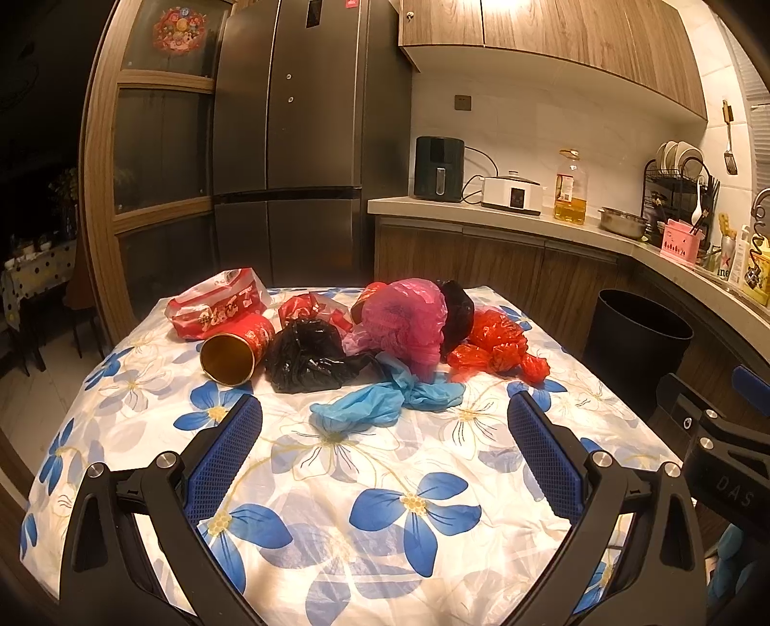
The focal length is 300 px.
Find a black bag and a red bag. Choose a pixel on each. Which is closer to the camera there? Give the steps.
Black bag: at (306, 357), depth ~ 30.3 cm
Red bag: at (234, 294), depth ~ 39.8 cm
Comparison: 30.3 < 39.8
Answer: black bag
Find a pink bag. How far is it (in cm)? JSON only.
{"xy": [404, 316], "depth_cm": 28.9}
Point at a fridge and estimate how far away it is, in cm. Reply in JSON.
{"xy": [314, 92], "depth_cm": 78.2}
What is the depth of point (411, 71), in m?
1.170
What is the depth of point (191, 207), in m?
1.051
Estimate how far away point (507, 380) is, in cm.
33.9
